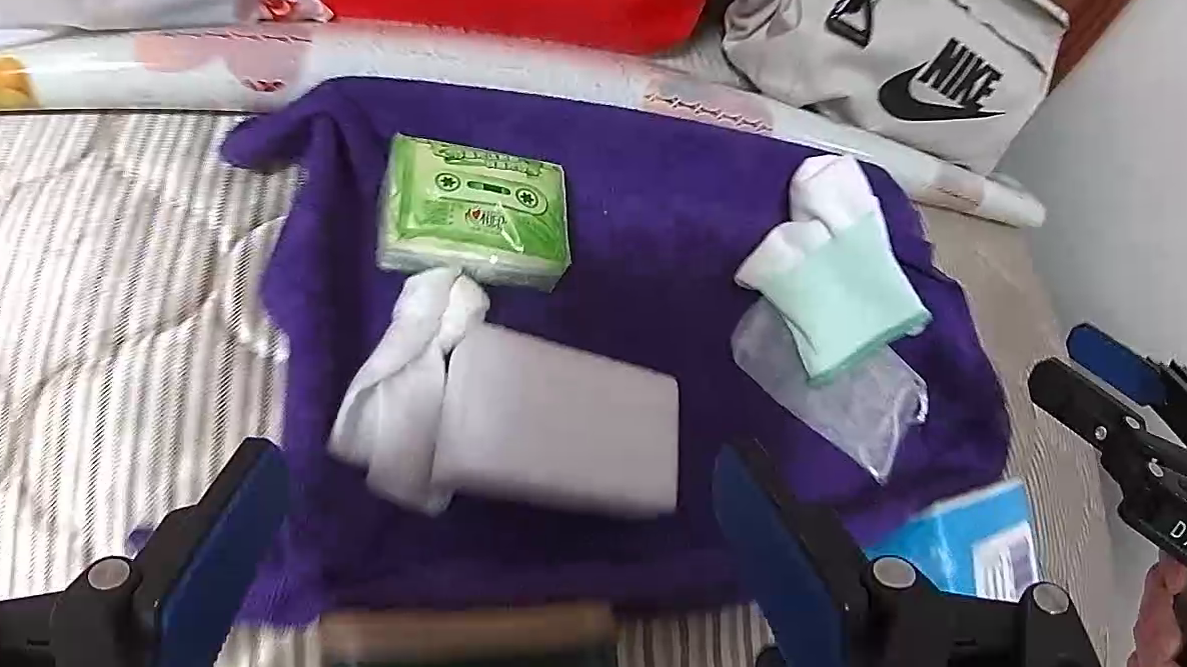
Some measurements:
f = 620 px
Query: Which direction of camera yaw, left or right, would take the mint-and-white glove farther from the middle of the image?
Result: left
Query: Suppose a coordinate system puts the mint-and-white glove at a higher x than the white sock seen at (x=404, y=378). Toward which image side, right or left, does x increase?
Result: right
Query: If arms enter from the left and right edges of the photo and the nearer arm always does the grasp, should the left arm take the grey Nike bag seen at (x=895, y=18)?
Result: no
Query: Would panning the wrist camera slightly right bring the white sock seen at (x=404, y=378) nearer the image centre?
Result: no
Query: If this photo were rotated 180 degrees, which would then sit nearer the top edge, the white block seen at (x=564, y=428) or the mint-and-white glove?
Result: the white block
